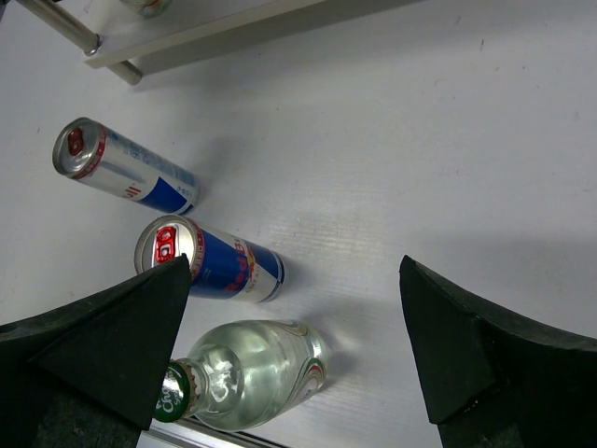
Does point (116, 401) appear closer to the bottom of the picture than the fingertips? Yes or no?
Yes.
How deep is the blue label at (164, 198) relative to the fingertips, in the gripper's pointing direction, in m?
About 0.169 meters, forward only.
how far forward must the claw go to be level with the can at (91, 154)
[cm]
Looks like 14.3 centimeters.
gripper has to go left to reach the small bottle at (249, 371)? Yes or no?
Yes.
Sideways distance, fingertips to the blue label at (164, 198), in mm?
For the blue label at (164, 198): 137 millimeters to the left.
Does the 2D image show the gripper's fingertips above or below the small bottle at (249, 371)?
The gripper's fingertips appear above the small bottle at (249, 371) in the 2D image.
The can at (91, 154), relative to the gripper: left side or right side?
left
